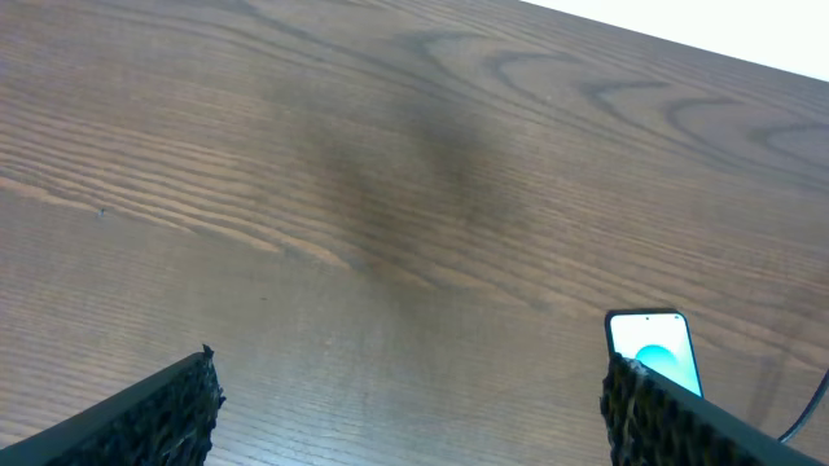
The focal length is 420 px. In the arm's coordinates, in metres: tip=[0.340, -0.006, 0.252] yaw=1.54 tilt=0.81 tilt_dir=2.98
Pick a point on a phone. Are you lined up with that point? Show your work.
Phone: at (649, 332)
Going straight down, the gripper lands at: (372, 382)
Gap right in the image ≈ 0.241 m
Gap up in the image ≈ 0.043 m
Image right, in the arm's axes = (cos(yaw), sin(yaw)) = (cos(1.54), sin(1.54)) = (0.031, 1.000)
Image up, in the arm's axes = (-sin(yaw), cos(yaw)) = (-1.000, 0.031)
Move = gap right × image right + gap up × image up = 0.241 × (0.031, 1.000) + 0.043 × (-1.000, 0.031) = (-0.036, 0.242) m
Goal = tip + move = (0.340, -0.006) + (-0.036, 0.242) = (0.304, 0.236) m
Distance to move = √((-0.036)² + 0.242²) = 0.245 m
Lined up (within 0.02 m)? 0.245 ≥ 0.02, so no
